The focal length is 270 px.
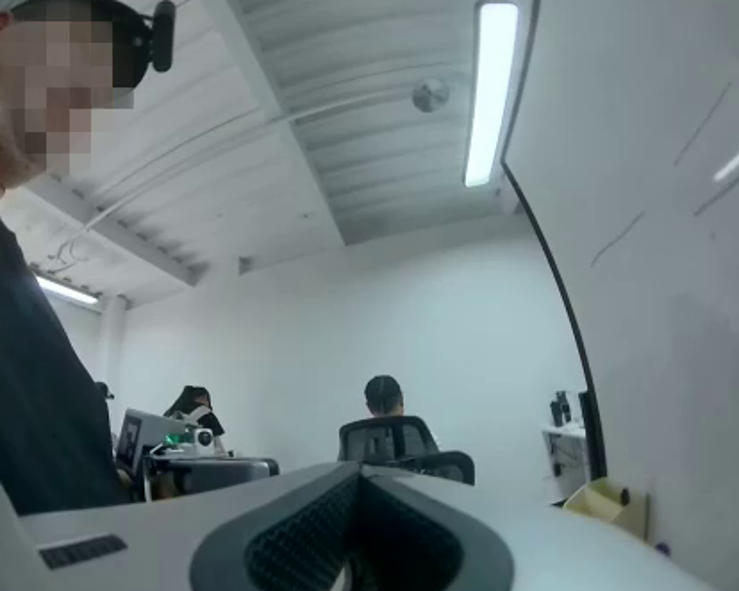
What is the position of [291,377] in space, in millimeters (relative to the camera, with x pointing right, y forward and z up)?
(-697, 2282, -730)

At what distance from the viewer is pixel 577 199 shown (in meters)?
0.398

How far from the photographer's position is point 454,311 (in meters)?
2.305

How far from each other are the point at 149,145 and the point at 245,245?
54.63 inches

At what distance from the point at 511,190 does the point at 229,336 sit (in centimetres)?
313.8

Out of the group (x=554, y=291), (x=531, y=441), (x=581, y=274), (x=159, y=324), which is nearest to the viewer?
(x=581, y=274)

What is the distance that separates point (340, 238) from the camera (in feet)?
8.573

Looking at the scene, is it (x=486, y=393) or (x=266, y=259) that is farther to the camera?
(x=266, y=259)

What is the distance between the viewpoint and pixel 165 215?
1.998m

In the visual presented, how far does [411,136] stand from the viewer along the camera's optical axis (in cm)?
185.7

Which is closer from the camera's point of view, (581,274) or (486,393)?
(581,274)

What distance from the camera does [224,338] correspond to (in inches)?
99.98

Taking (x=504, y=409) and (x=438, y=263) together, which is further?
(x=438, y=263)

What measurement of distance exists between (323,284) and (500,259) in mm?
1704

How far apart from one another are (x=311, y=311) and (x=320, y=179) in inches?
46.19

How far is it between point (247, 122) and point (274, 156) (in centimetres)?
32.7

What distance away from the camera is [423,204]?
2.602 m

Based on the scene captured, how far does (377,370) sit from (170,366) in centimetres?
231.6

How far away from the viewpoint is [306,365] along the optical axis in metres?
2.311

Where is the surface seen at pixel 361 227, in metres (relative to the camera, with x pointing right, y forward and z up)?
(-0.081, 2.793, 0.709)

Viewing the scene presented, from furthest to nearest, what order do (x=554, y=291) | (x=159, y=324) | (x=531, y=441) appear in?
(x=159, y=324), (x=554, y=291), (x=531, y=441)

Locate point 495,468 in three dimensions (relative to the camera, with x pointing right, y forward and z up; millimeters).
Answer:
(1004, 1755, -1331)

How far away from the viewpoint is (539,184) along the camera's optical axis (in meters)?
0.500
